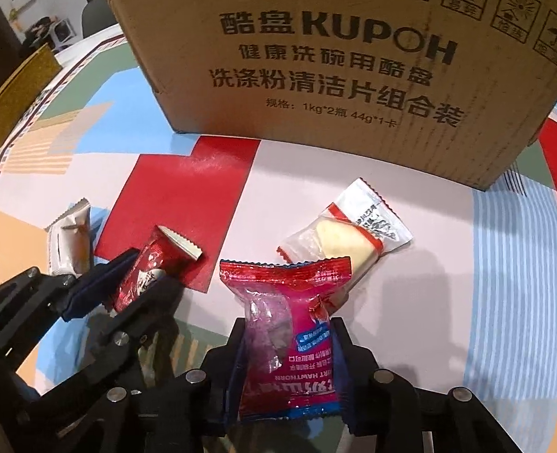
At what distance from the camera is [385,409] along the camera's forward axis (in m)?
0.061

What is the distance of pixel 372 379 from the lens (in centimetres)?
7.0

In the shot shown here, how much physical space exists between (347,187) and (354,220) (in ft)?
0.085

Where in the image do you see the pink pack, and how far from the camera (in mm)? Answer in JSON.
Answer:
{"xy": [291, 345], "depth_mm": 102}

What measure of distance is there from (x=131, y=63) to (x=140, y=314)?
0.358 m

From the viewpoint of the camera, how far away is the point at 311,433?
0.328 ft

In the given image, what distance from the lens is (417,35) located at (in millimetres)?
78

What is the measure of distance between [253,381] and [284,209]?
9.2 centimetres

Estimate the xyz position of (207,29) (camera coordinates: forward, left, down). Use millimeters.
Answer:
(102, 35, -96)

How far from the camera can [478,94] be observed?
0.087 m

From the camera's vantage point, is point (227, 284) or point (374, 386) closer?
point (374, 386)

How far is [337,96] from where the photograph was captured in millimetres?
124

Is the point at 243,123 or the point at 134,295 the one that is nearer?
the point at 134,295

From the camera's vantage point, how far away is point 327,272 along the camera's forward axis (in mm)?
110

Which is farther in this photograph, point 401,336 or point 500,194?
point 500,194

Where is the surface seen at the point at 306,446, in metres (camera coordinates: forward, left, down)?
(0.097, -0.012, 0.103)

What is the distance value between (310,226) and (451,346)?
0.324ft

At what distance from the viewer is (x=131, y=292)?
0.406ft
